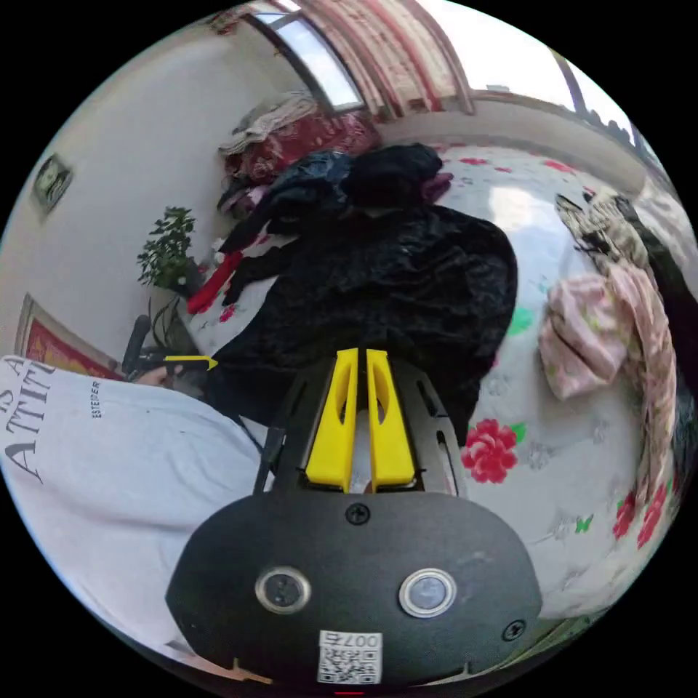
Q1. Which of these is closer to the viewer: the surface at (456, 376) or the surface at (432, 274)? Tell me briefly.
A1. Closer: the surface at (456, 376)

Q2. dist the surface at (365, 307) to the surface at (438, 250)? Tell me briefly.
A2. approx 201 mm

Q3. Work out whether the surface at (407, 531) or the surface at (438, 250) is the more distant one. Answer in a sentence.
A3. The surface at (438, 250) is further.

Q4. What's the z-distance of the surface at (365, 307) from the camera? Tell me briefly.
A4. Looks like 367 mm.

